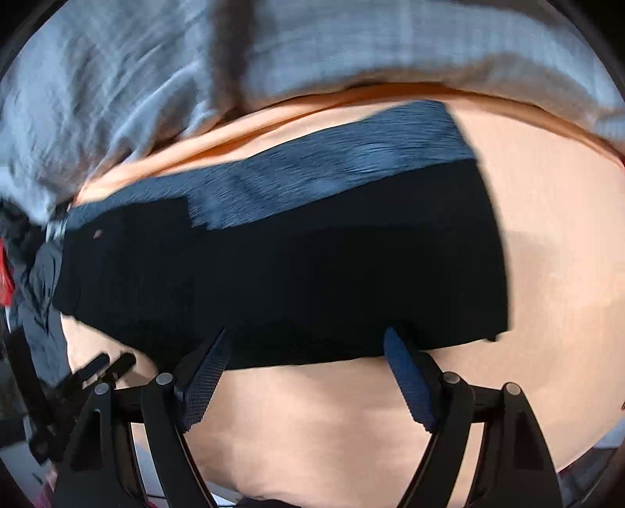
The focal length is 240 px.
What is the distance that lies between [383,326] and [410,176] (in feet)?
0.34

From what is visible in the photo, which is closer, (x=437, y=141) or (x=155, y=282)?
(x=437, y=141)

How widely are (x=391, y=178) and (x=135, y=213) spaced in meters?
0.25

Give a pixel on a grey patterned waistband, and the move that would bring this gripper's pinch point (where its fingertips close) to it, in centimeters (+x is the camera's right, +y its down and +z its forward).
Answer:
(332, 168), offset (1.6, -10.5, 3.1)

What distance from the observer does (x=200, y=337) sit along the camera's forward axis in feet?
0.59

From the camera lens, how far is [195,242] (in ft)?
0.61

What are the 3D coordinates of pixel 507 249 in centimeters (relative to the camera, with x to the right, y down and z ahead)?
(15.4, -1.3, 13.9)

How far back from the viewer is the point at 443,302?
0.449 ft

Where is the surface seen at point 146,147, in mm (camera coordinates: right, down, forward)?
(-175, -128, 194)

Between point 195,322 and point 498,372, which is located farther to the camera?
point 195,322

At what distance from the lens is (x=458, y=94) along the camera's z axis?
0.472 ft

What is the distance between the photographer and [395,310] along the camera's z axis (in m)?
0.14

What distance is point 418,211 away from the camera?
0.14 metres

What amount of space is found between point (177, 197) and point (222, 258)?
8.5 cm

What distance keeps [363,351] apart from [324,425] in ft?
0.23

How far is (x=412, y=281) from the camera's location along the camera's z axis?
5.63 inches

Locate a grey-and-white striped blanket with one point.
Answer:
(352, 43)

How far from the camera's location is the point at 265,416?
0.16 metres
